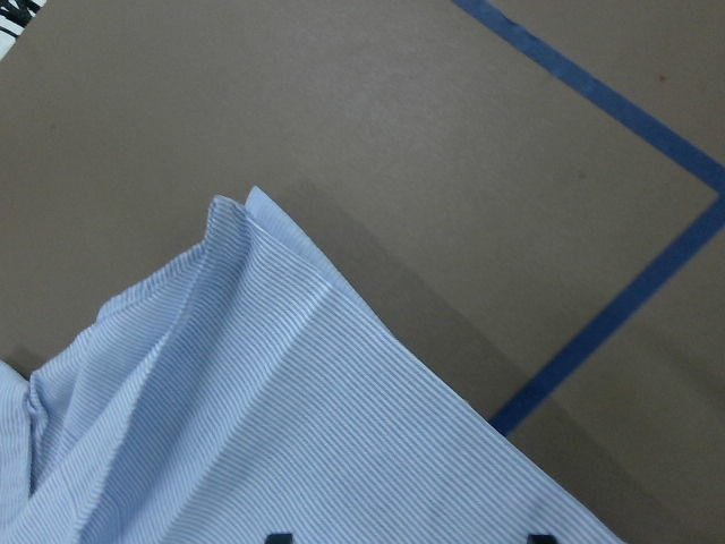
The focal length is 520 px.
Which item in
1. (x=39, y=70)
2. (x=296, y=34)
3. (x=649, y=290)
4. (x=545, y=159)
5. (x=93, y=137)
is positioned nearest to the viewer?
(x=649, y=290)

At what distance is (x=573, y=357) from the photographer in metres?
0.22

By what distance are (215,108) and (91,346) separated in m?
0.15

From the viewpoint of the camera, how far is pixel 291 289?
251 mm

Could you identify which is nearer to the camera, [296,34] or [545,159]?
[545,159]

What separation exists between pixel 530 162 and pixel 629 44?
69 mm

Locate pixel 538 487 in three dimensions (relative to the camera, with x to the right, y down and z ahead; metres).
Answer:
(0.068, 0.085, 0.205)

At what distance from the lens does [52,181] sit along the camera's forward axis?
332mm

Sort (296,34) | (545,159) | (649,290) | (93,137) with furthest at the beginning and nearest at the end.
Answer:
(93,137)
(296,34)
(545,159)
(649,290)

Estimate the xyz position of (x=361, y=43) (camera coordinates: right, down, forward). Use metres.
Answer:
(-0.001, -0.121, 0.279)

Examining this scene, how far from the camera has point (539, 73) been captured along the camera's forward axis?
24.8 centimetres

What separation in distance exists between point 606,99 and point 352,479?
8.09 inches

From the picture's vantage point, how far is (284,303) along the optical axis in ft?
0.83

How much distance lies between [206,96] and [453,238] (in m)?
0.17

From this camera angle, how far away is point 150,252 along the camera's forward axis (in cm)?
30.0

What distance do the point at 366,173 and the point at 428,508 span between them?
15.8cm

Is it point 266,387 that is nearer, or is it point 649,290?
point 649,290

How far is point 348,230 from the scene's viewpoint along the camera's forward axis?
263 millimetres

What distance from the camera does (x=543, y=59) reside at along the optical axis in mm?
249

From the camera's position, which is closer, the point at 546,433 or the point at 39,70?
the point at 546,433

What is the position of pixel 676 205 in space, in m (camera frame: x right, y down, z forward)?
(0.133, -0.027, 0.222)

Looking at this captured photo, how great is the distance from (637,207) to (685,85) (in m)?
0.06

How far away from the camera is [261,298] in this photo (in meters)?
0.26
